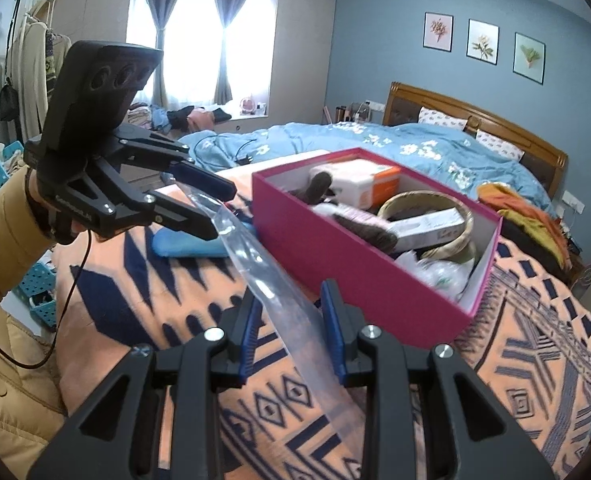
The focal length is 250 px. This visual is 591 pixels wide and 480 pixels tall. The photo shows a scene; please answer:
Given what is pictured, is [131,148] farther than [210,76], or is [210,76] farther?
[210,76]

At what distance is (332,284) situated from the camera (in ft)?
0.367

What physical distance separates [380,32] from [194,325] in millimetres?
2855

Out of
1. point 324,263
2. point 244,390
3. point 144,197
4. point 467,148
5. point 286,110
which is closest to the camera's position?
point 144,197

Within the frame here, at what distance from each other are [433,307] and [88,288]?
0.397 m

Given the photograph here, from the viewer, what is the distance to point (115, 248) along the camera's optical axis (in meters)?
0.313

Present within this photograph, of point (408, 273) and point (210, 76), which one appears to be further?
point (210, 76)

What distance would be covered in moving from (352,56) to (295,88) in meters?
0.778

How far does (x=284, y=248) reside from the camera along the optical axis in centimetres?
30.4

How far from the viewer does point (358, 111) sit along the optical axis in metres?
2.271

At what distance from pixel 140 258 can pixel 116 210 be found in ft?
0.769

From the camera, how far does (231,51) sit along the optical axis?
1919mm

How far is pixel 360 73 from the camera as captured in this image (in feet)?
7.152

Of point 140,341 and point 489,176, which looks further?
point 489,176

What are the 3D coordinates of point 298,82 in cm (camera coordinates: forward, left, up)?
(238.6, -3.9, 176.8)

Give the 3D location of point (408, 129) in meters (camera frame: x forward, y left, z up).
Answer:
(1.622, -0.877, 0.832)

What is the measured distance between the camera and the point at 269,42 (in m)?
1.954

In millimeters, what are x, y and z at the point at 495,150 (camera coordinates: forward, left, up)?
(1248, -1448, 609)

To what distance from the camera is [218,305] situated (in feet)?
0.872

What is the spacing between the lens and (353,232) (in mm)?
217

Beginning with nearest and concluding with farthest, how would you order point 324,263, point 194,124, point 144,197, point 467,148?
point 144,197 < point 324,263 < point 467,148 < point 194,124

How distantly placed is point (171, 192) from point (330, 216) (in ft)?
1.203

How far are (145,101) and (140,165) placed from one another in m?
2.377
